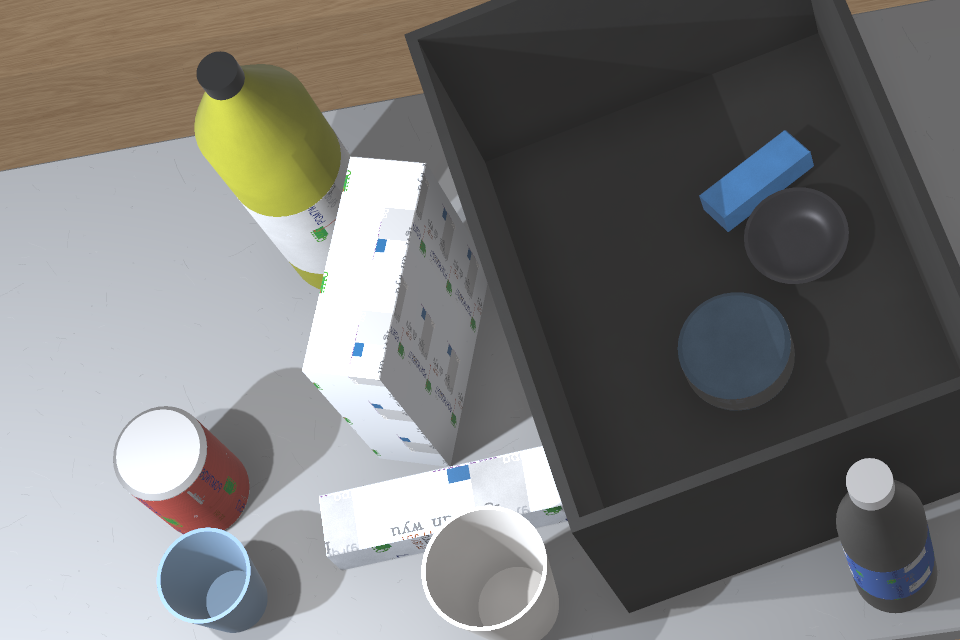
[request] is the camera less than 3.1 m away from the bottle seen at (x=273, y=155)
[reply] yep
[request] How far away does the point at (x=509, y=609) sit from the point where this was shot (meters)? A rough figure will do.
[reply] 1.8 m
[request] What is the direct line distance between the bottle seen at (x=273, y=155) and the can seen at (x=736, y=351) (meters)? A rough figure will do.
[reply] 0.4 m
